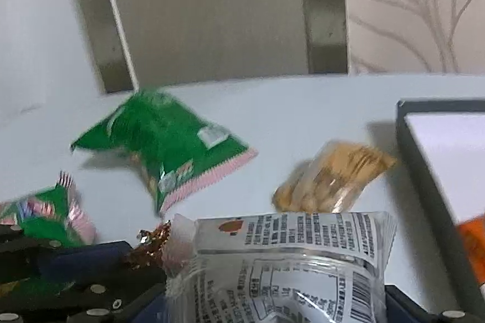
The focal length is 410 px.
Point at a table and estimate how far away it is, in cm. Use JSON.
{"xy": [332, 97], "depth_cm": 43.5}
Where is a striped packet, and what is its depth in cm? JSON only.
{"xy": [44, 214], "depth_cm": 25.3}
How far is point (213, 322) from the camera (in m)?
0.114
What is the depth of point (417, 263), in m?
0.253
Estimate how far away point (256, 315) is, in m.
0.113
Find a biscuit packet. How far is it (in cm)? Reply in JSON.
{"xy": [332, 179], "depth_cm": 28.2}
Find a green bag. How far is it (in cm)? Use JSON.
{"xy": [160, 147], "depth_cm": 29.9}
